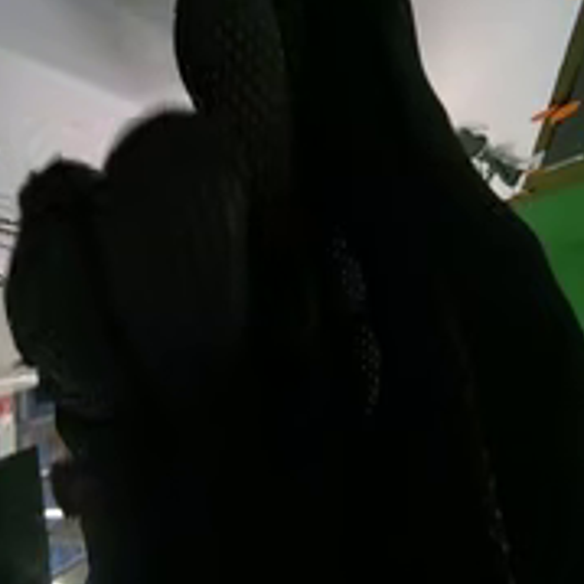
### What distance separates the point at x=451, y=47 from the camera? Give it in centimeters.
Maybe 14.1 centimeters.

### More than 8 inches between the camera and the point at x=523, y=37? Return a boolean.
false

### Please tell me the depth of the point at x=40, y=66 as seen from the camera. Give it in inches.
That's 4.0 inches.

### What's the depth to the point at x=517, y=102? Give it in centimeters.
It's about 19.6 centimeters away.

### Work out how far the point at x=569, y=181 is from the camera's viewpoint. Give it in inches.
The camera is 15.7 inches from the point at x=569, y=181.

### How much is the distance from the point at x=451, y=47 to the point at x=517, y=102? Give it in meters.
Roughly 0.079 meters.

